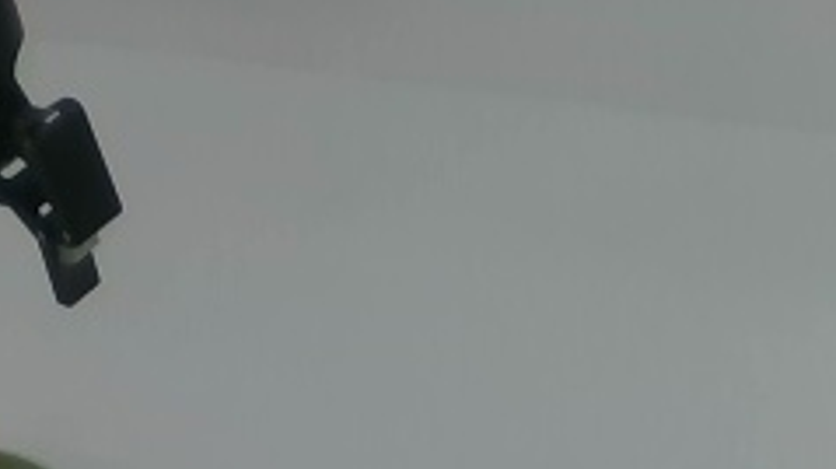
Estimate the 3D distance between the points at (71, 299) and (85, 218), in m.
0.055
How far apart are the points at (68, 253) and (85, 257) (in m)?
0.012
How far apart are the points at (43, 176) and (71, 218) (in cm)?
2.2
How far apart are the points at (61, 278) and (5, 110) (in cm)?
8.3
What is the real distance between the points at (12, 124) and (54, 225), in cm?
4.9
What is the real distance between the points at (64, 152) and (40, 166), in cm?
1.2
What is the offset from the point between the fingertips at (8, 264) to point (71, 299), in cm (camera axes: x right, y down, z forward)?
3.4, 1.4, -3.3
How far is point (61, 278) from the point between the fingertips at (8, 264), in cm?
5.3
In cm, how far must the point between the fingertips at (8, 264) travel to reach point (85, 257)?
6.1
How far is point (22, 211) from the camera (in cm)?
90.8
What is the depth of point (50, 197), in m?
0.886
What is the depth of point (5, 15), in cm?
88.1
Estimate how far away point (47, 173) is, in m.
0.876
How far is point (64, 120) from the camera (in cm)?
87.7
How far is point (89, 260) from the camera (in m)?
0.928
